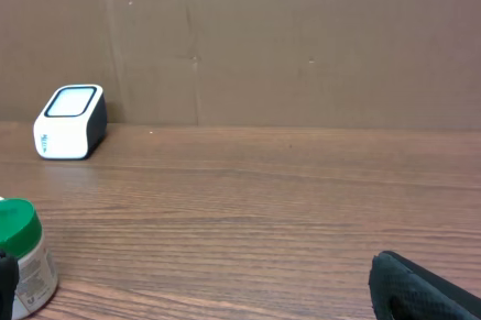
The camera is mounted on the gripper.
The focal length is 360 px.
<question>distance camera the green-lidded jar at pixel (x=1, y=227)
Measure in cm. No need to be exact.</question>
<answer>Roughly 29 centimetres.</answer>
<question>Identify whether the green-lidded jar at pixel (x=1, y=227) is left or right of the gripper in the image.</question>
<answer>Left.</answer>
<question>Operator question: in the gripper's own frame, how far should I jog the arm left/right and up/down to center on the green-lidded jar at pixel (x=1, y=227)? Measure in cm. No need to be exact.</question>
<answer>Left 16 centimetres, down 11 centimetres.</answer>
